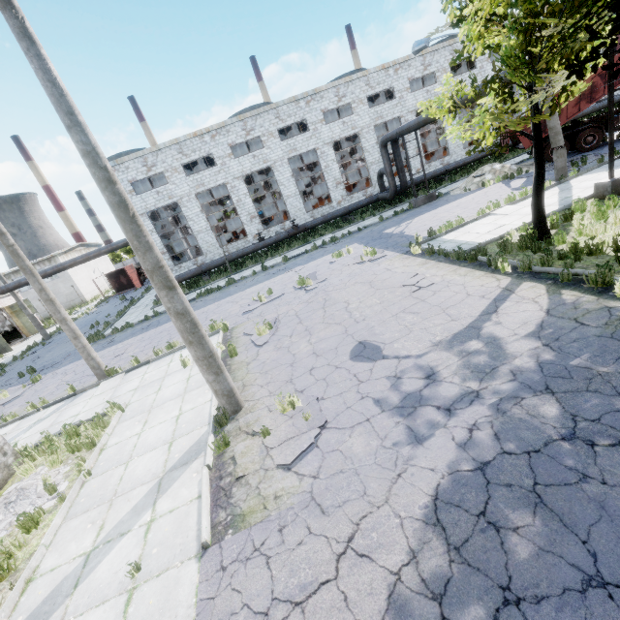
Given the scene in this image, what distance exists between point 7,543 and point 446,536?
796cm

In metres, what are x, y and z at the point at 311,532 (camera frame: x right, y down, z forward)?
(0.02, 2.92, 4.07)

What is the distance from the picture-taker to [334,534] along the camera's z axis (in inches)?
155

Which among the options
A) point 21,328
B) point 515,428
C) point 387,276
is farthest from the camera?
point 21,328

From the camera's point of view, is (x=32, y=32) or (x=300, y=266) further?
(x=300, y=266)

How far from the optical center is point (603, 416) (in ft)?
13.4

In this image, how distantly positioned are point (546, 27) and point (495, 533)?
8971 millimetres

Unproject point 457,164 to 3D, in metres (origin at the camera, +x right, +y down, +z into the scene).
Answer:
(13.36, -13.18, 28.03)

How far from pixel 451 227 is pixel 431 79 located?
41.3 metres

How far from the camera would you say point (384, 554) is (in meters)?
3.55

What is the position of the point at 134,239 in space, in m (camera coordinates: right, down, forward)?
(-3.22, -1.29, 5.68)

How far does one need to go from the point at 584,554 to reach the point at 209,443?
572cm

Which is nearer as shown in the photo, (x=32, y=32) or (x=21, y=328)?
(x=32, y=32)

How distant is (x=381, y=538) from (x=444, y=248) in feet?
33.8

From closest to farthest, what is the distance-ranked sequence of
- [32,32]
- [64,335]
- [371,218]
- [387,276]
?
[32,32], [387,276], [371,218], [64,335]

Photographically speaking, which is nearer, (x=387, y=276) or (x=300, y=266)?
(x=387, y=276)

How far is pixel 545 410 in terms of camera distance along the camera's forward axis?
175 inches

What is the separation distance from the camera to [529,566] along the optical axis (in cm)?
303

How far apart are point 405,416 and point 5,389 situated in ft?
70.9

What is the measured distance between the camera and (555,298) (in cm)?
674

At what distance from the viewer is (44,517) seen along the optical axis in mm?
6133

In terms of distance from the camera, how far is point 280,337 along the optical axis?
10109 millimetres

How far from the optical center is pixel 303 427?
591 cm
